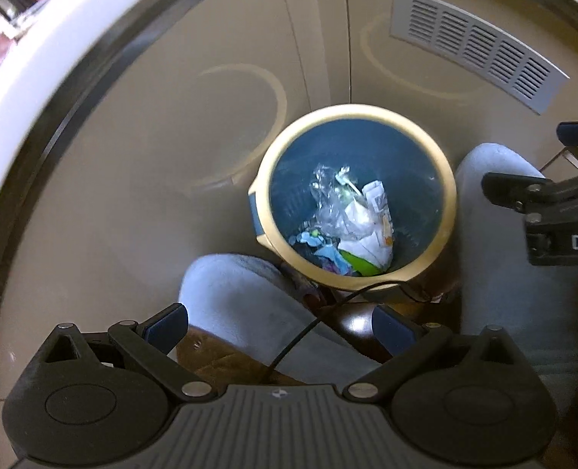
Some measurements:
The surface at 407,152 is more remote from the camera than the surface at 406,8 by 190 mm.
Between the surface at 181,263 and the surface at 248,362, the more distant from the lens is the surface at 181,263.
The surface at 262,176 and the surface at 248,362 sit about 304 mm from each other.
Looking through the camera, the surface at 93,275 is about 247 mm away.
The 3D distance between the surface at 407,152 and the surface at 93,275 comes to 480 mm.
